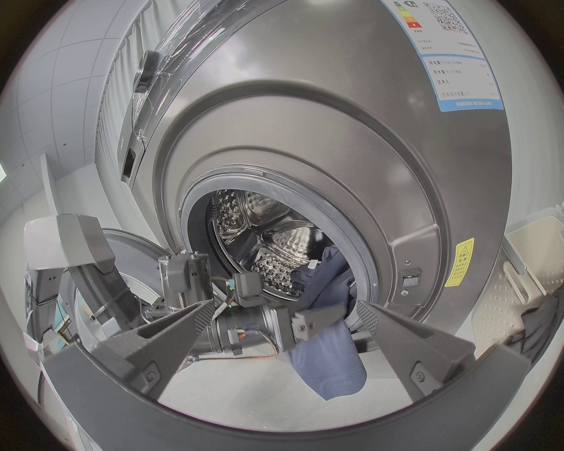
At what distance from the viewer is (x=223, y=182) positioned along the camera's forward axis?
5.76 inches

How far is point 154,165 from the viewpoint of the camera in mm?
180

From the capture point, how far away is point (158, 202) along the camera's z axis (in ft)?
0.764

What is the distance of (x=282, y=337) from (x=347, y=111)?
214 mm

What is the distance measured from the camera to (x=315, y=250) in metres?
0.508

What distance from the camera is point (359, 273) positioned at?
13.5 centimetres

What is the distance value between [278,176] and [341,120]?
6.4 cm

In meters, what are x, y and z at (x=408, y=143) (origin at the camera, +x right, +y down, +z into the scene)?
(0.078, -0.050, 0.070)

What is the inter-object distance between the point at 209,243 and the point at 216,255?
0.039 meters

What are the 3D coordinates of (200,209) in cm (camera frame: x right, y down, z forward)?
(-13.3, -2.4, 22.7)

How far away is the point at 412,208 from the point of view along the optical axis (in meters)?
0.090

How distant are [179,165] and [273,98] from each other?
15.2cm

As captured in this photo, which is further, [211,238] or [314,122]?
[211,238]

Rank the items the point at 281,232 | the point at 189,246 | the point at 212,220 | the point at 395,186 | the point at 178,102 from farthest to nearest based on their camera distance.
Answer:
the point at 281,232 > the point at 212,220 > the point at 189,246 > the point at 178,102 > the point at 395,186

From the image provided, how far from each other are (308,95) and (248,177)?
0.269 ft

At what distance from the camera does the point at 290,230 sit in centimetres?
53.1

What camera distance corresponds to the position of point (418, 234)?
9.6cm

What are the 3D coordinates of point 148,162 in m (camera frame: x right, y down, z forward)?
(-0.211, -0.098, 0.181)

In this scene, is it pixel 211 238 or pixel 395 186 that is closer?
pixel 395 186

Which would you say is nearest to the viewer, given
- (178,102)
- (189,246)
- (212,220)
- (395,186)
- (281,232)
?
(395,186)

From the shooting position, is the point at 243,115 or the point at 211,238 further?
the point at 211,238

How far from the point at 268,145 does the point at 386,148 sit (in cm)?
8.7

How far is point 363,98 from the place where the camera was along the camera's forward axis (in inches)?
2.69
